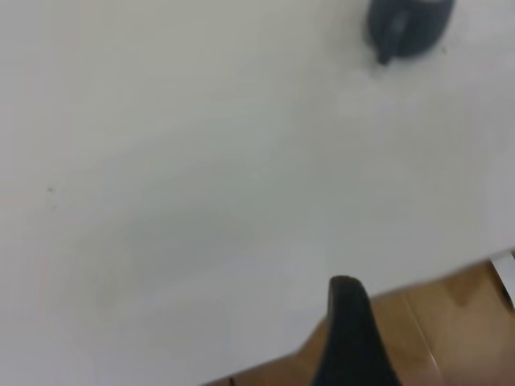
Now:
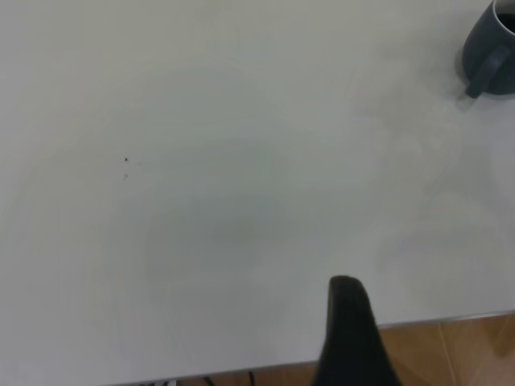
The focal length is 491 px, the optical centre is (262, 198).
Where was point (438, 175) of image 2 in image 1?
[366, 146]
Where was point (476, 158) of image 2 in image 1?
[398, 122]
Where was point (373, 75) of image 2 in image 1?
[286, 59]
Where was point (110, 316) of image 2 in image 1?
[60, 355]
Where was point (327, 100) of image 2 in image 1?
[245, 90]
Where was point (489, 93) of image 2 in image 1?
[400, 56]
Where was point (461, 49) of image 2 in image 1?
[365, 19]
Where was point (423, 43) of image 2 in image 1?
[328, 19]
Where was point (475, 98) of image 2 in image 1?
[385, 65]
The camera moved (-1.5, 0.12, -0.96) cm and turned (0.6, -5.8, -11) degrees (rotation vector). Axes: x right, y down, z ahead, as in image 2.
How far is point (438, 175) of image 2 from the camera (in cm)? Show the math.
Same point in image 1: (366, 146)
Lens distortion: small
Corrected for the turn = (366, 146) rotated by (-0.6, 5.8, 11) degrees = (427, 176)
Parallax in x = 427 − 438 = -11 px
Pixels from centre = 427 − 262 = 165 px
Depth = (focal length × move right − pixels from centre × move ahead) / parallax = (491 × (-1.5) − 165 × (-0.96)) / (-11) = (-736.5 − (-158.4)) / (-11) = -578.1 / (-11) = 52.6 cm
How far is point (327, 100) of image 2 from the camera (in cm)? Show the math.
Same point in image 1: (245, 90)
Lens distortion: small
Corrected for the turn = (245, 90) rotated by (-0.6, 5.8, 11) degrees = (315, 98)
Parallax in x = 315 − 327 = -12 px
Pixels from centre = 315 − 262 = 53 px
Depth = (focal length × move right − pixels from centre × move ahead) / parallax = (491 × (-1.5) − 53 × (-0.96)) / (-12) = (-736.5 − (-50.88)) / (-12) = -685.62 / (-12) = 57.1 cm
